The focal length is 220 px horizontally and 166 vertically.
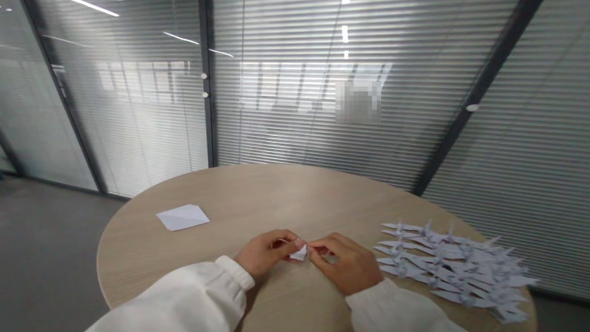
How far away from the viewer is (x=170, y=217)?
0.456 meters

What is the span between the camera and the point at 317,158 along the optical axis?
1.267 meters

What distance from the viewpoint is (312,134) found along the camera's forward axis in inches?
47.55

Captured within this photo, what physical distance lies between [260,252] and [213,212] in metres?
0.263

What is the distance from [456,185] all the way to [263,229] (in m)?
1.052

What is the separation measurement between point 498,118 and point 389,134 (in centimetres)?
36.2

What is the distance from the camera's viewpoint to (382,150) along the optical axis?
1226mm

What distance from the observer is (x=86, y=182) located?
1.713 m

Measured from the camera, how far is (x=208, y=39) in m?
1.043

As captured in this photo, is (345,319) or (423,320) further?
(345,319)

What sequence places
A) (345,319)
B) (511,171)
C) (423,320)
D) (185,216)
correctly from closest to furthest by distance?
(423,320) → (345,319) → (185,216) → (511,171)

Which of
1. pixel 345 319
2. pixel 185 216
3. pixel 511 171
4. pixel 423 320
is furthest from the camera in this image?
pixel 511 171

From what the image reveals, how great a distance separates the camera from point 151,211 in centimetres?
46.6

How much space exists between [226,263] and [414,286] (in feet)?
0.992

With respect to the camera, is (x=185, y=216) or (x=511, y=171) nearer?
(x=185, y=216)

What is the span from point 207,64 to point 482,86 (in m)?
1.118

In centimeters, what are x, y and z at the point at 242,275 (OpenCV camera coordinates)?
(-6.6, 18.6, 25.9)

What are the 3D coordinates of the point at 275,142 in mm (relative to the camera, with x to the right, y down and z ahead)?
(-116, -163, 1243)

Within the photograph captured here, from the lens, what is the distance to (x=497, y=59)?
3.129ft

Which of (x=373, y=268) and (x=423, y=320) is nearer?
(x=423, y=320)

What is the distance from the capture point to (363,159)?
1.226 meters

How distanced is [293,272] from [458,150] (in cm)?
104.4

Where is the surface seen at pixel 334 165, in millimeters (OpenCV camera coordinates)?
(200, 4, 1264)
